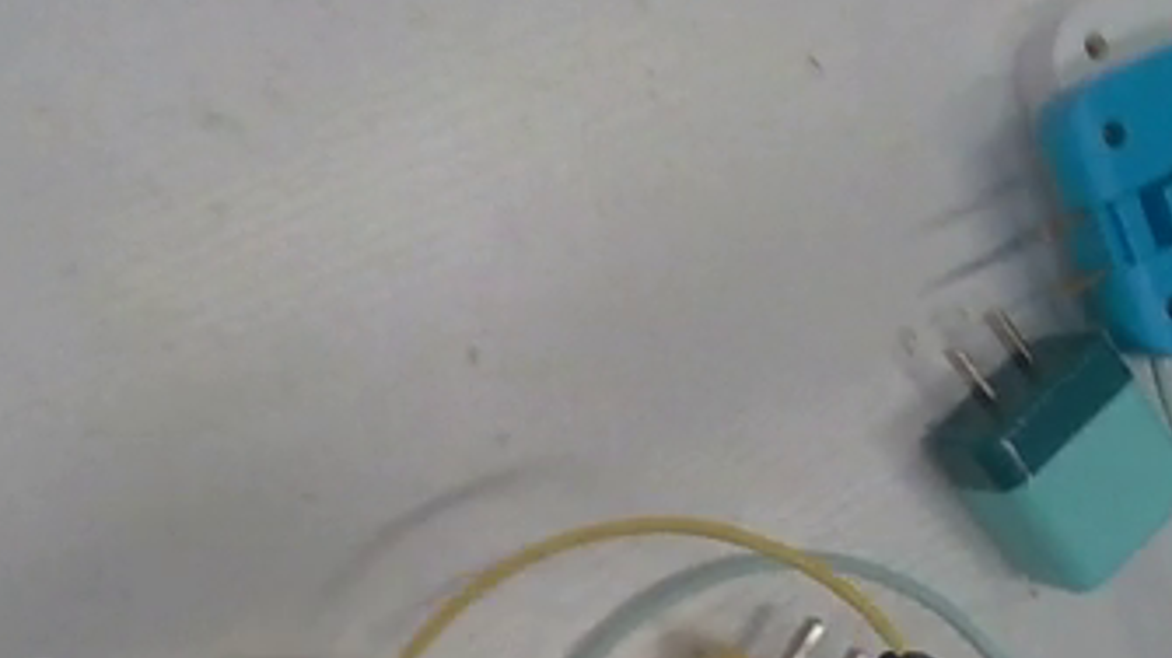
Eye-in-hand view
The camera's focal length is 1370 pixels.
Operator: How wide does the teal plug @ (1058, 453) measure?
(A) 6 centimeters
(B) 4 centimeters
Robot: B
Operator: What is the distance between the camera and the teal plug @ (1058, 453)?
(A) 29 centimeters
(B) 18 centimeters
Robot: A
